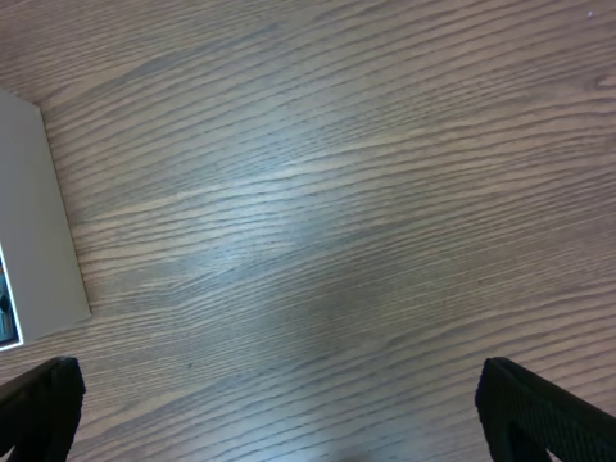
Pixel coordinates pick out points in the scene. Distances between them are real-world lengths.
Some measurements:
how far between pixel x=415, y=134 and pixel x=367, y=389
Roughly 218 millimeters.
the depth at pixel x=537, y=312?
Roughly 360 millimeters.
I'd like the distance from the camera to pixel x=415, y=134.
Roughly 357 millimeters.
How much distance separates the camera from pixel x=327, y=268?
Roughly 354 millimeters.
Give me the depth of pixel x=367, y=389.
Roughly 355 millimeters.
Checking: how far is pixel x=528, y=272 from my camera right now?
Roughly 359 millimeters.
